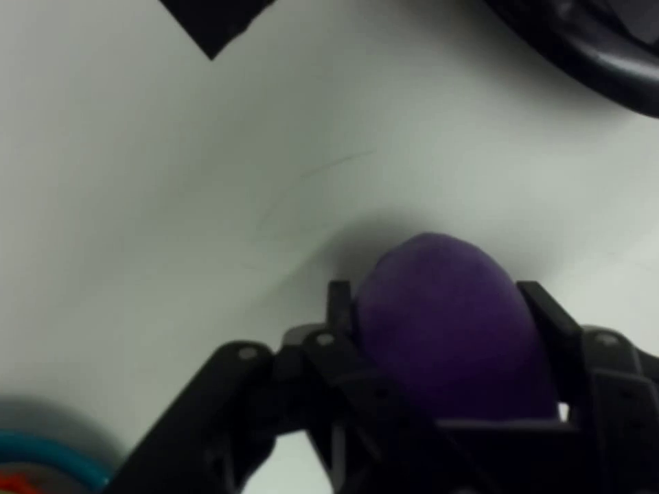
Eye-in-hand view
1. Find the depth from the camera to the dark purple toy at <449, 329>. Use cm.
13cm.
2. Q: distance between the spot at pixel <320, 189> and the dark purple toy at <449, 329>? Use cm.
Somewhere around 7cm.
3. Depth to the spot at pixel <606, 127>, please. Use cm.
Roughly 17cm from the viewpoint.
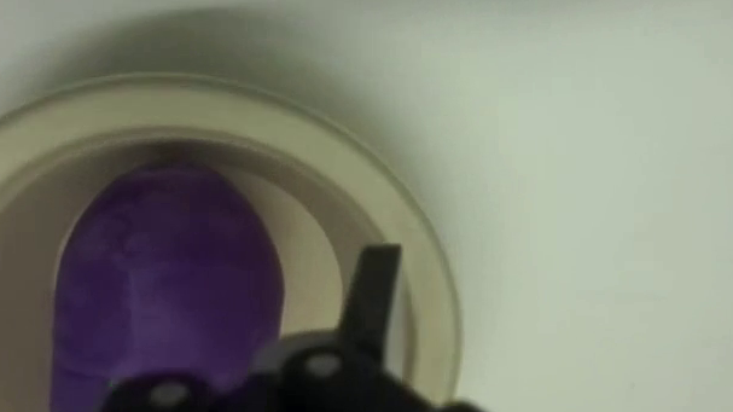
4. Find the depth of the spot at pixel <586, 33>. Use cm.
27cm.
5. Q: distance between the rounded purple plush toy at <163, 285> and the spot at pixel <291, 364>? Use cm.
Somewhere around 12cm.
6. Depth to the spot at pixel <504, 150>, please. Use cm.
Roughly 28cm from the viewpoint.
